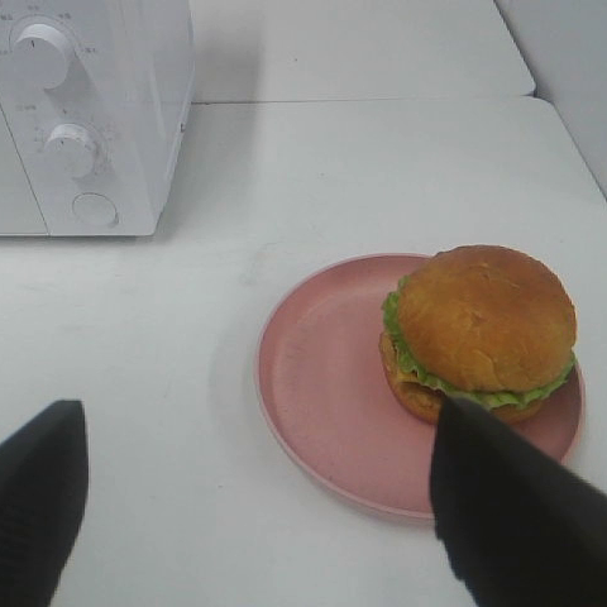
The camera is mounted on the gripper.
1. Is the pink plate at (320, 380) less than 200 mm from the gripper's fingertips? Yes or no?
no
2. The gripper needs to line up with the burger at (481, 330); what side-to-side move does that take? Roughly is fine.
13 cm right
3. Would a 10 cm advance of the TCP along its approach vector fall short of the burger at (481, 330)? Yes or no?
yes
